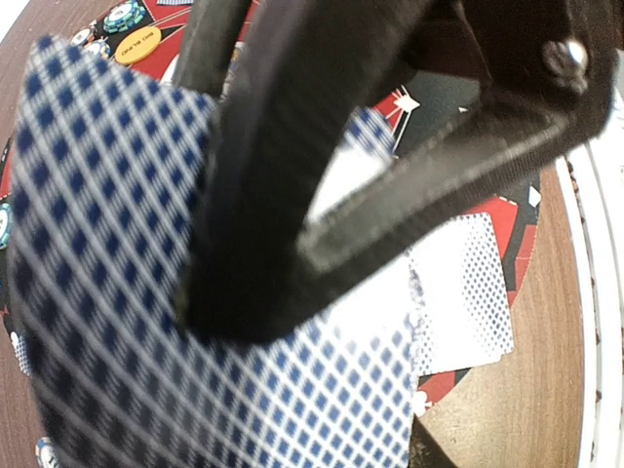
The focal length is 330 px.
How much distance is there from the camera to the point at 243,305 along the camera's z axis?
3.9 centimetres

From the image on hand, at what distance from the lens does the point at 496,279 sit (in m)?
0.171

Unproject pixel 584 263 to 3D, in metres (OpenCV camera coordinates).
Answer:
(0.182, 0.014, 0.176)

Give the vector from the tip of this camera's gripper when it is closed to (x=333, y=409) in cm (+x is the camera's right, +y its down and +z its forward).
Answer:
(0.1, -2.4, -4.1)

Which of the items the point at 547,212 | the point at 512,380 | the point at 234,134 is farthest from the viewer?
the point at 547,212

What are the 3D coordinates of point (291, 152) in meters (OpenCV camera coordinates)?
(-0.003, -0.008, 0.030)

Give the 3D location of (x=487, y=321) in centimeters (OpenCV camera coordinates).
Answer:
(9.4, 4.4, 16.6)

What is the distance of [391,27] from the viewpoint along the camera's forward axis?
0.025 m

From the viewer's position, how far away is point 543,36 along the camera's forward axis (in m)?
0.031

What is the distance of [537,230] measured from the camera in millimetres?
183

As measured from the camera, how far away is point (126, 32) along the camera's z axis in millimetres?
244

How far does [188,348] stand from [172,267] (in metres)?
0.010

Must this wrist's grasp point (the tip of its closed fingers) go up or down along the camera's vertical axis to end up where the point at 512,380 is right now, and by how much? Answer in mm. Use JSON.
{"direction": "down", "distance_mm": 29}

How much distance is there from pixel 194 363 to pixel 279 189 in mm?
25

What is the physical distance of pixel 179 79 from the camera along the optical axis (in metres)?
0.055

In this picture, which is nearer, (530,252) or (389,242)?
(389,242)

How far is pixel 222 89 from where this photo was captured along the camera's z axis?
0.061 meters

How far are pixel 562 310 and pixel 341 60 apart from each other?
21.9 centimetres

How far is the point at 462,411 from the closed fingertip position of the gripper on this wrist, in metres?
0.112

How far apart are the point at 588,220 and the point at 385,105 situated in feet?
0.560

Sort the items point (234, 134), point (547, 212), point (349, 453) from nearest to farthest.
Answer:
point (234, 134) < point (349, 453) < point (547, 212)

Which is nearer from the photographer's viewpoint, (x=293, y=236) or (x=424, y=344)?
(x=293, y=236)

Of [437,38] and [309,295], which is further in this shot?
[437,38]

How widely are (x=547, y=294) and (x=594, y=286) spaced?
0.154 ft

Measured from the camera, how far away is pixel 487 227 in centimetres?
18.0

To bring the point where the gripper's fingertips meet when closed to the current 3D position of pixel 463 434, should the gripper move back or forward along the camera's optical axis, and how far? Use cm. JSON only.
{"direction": "forward", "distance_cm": 6.3}
